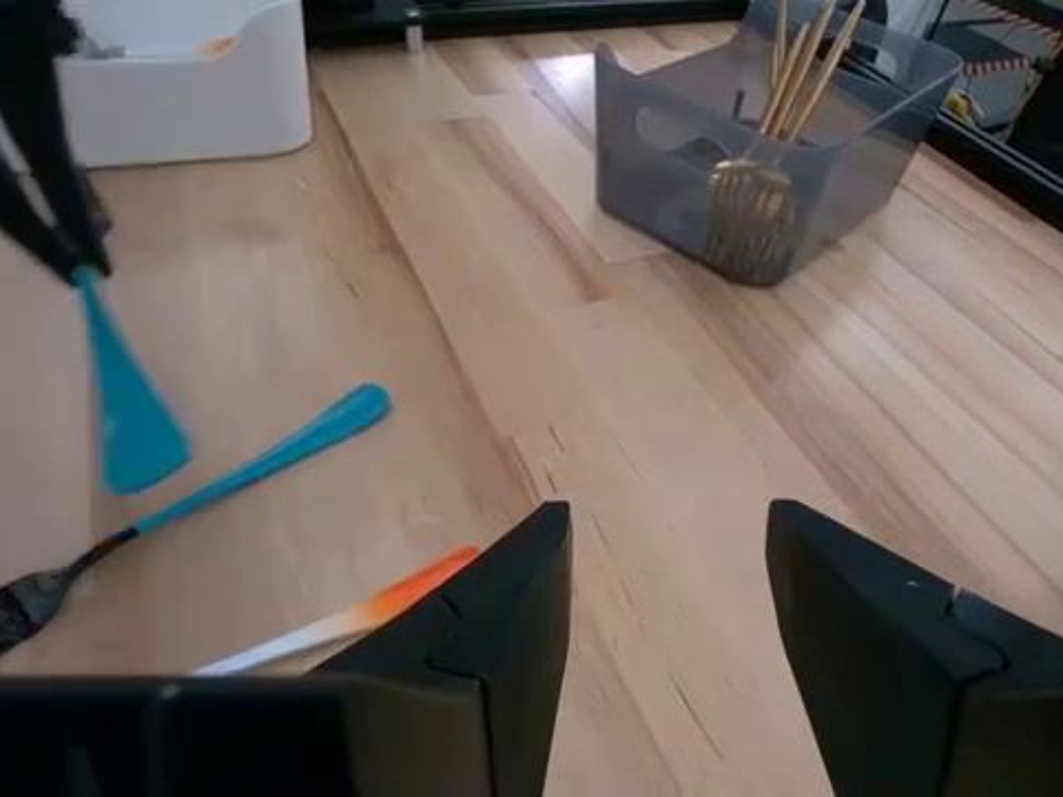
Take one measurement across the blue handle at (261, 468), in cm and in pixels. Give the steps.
Actual size: about 8.0 cm
Opposite edges: (189, 513), (386, 393)
Size in pixels = sqrt((386 - 189)^2 + (513 - 393)^2) = 231 px
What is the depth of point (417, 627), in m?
0.07
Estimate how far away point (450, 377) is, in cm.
29.9
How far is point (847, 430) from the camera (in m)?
0.30
